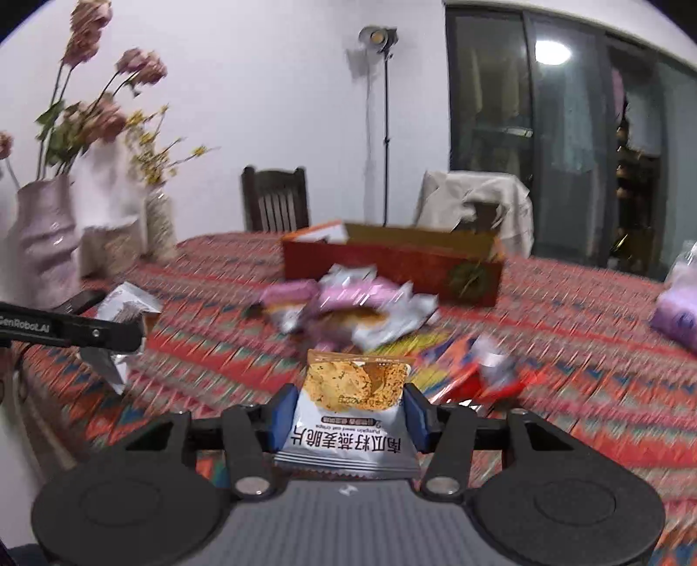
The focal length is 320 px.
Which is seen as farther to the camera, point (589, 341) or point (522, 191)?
point (522, 191)

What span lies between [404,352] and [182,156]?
90.6 cm

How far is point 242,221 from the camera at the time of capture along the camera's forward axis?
1094 millimetres

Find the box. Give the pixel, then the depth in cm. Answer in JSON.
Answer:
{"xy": [392, 270], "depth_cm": 43.0}

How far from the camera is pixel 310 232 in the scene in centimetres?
56.0

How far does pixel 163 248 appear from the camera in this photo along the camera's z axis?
0.658 m

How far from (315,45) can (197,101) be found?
0.892m

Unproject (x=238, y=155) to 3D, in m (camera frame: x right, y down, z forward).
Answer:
(-0.396, -0.562, 0.994)

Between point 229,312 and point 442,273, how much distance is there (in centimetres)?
27.9

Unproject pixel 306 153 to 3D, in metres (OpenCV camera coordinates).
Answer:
(-0.204, -0.748, 1.362)

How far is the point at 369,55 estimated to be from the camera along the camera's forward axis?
1589mm

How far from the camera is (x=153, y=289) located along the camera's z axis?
47.7cm

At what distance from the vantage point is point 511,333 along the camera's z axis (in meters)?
0.336

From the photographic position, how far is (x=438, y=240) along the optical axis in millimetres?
605

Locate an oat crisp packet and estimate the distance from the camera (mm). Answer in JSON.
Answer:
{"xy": [349, 414], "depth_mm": 124}

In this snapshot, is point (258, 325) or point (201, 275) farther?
point (201, 275)

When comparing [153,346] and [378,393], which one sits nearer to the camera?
[378,393]

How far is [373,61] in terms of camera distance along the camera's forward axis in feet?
5.247

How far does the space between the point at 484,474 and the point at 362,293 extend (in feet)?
0.588
